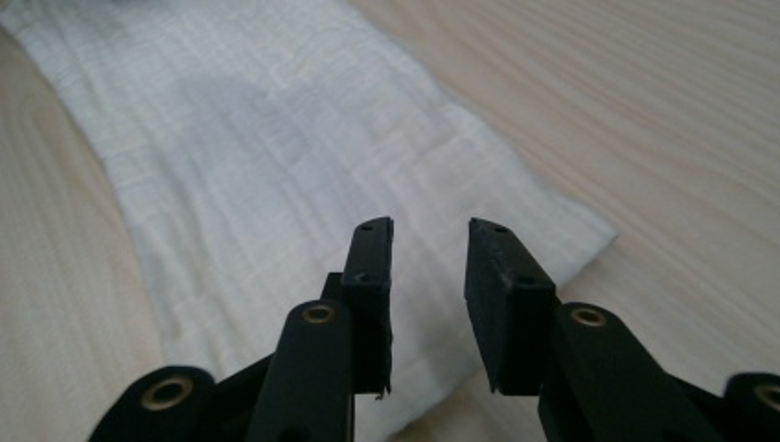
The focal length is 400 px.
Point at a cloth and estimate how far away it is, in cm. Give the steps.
Position in the image: (278, 150)
Opposite edges: (153, 304), (382, 35)
Size in the image = √((382 - 153)² + (304 - 35)²) = 353 px
Actual size ≈ 16.1 cm
Depth = focal length × actual size / size in the image = 400 × 16.1 / 353 = 18.2 cm
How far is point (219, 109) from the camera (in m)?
0.188
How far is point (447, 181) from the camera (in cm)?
16.2
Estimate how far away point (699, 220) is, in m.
0.147
